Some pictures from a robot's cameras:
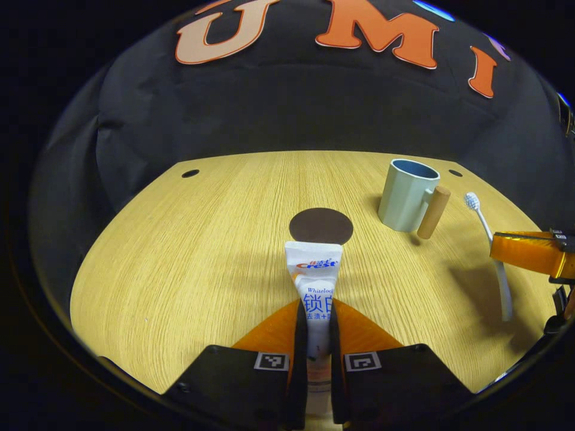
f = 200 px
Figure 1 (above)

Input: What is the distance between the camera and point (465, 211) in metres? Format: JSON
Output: {"answer_m": 0.258}
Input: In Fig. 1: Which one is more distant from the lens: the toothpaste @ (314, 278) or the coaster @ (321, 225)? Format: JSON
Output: {"answer": "coaster"}
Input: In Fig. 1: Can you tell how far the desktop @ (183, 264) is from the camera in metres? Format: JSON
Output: {"answer_m": 0.218}
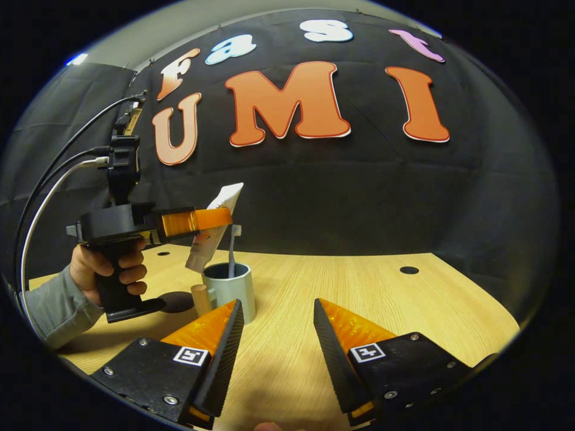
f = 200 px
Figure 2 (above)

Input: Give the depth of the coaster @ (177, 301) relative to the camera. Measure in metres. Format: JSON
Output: {"answer_m": 0.317}
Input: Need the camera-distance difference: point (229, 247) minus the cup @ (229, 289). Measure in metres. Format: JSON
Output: {"answer_m": 0.480}
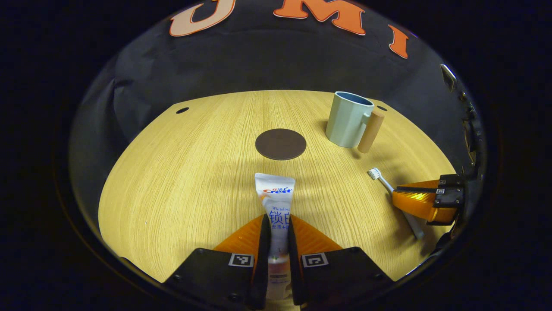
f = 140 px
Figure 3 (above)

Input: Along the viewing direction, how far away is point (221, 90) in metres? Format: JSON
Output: {"answer_m": 0.430}
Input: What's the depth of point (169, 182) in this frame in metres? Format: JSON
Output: {"answer_m": 0.171}
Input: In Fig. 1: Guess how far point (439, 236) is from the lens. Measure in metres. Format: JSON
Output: {"answer_m": 0.221}
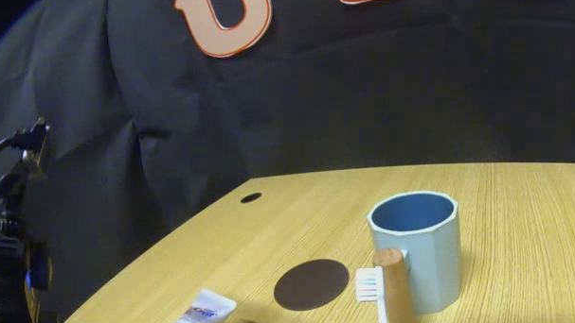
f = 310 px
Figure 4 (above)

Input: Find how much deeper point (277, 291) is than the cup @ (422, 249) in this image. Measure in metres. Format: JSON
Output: {"answer_m": 0.145}
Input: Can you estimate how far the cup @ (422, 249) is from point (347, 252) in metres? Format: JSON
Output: {"answer_m": 0.189}
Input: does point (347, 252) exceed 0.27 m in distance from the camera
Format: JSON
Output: {"answer": true}
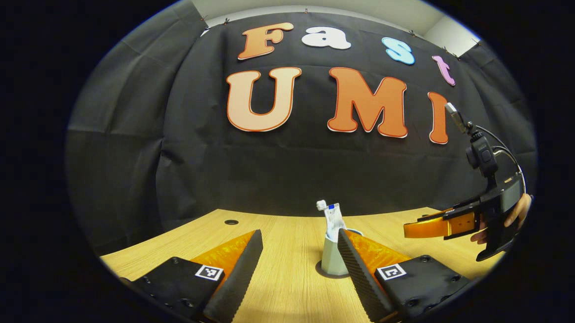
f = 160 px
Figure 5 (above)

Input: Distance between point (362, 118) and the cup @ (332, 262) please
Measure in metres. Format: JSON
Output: {"answer_m": 0.584}
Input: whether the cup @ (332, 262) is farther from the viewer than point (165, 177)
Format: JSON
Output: {"answer": false}
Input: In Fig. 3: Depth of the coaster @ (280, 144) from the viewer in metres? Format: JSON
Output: {"answer_m": 0.232}
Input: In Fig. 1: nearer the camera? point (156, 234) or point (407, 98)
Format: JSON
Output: {"answer": "point (156, 234)"}
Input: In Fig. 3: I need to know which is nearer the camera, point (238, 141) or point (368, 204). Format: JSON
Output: {"answer": "point (368, 204)"}
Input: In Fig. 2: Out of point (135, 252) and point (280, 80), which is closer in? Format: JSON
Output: {"answer": "point (135, 252)"}
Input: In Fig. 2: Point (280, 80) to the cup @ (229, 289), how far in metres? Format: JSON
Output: {"answer_m": 0.638}
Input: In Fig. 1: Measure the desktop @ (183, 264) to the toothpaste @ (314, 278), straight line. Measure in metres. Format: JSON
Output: {"answer_m": 0.179}
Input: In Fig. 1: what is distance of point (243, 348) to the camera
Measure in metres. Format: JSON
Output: {"answer_m": 0.073}
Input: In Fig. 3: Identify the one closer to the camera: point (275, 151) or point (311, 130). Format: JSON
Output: {"answer": "point (275, 151)"}
